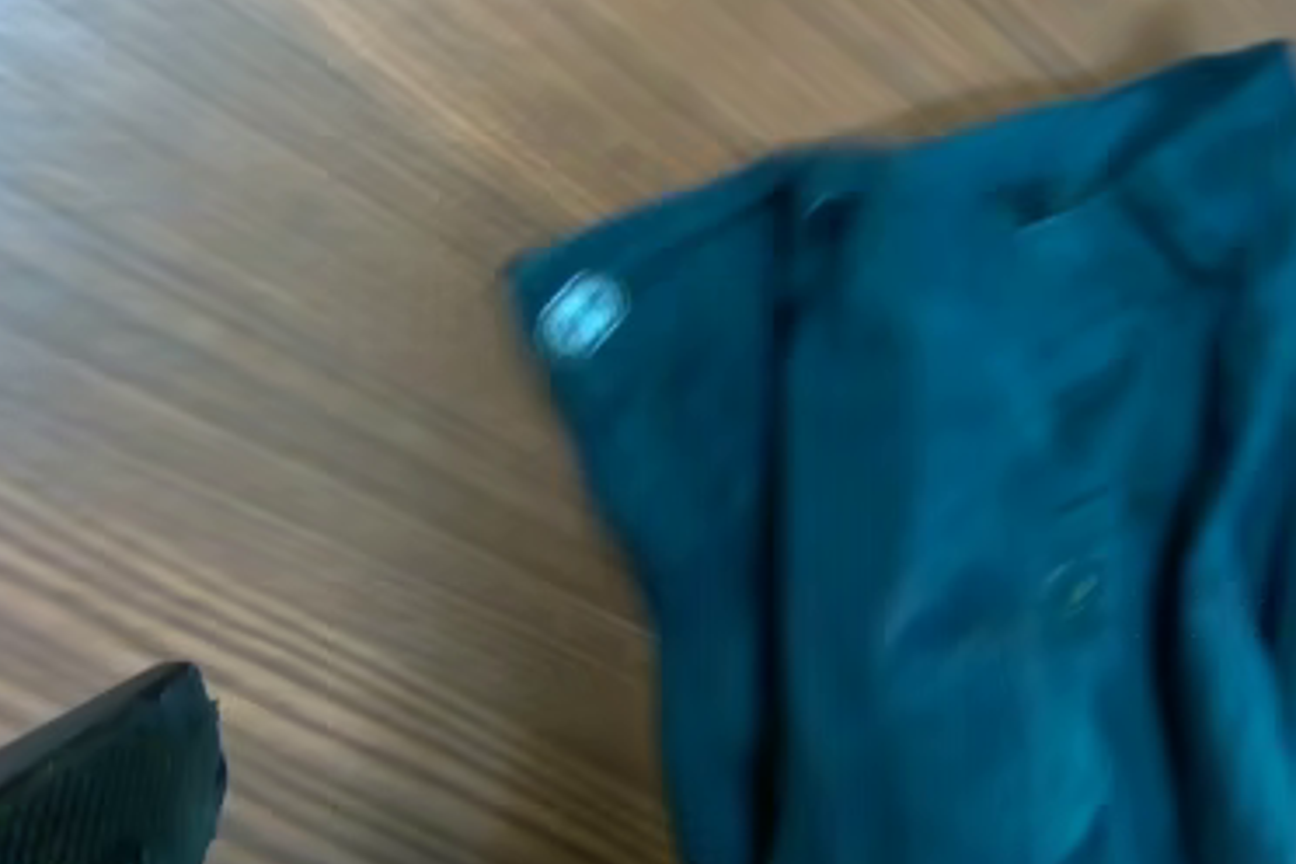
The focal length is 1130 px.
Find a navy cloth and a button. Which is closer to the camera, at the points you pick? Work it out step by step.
Navy cloth: at (1064, 573), depth ≈ 37.2 cm
Button: at (583, 311), depth ≈ 31.3 cm
Compare the depths: 31.3 < 37.2
Closer: button
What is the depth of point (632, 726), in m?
0.320
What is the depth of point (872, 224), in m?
0.344
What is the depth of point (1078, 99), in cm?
40.6
